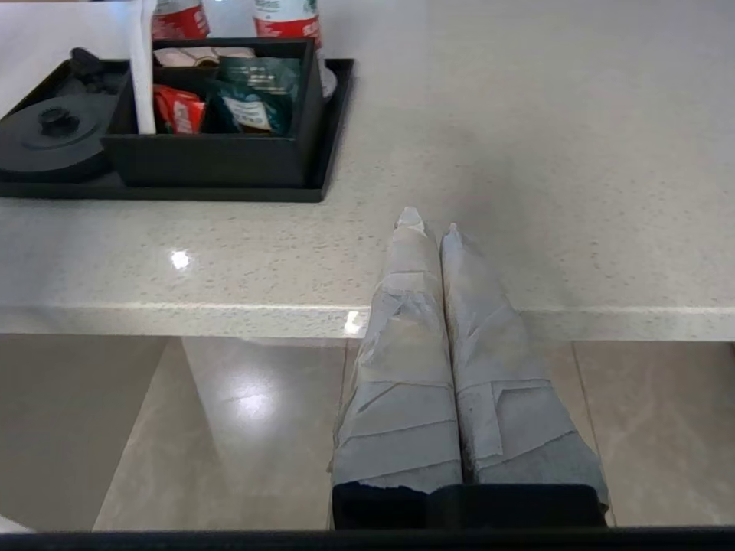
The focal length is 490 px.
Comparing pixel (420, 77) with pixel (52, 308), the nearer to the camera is pixel (52, 308).
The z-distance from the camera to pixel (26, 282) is 37.2 centimetres.
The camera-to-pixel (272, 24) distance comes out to 46.6 centimetres.
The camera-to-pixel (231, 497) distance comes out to 116.9 centimetres.
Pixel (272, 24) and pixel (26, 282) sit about 30.2 centimetres from each other.
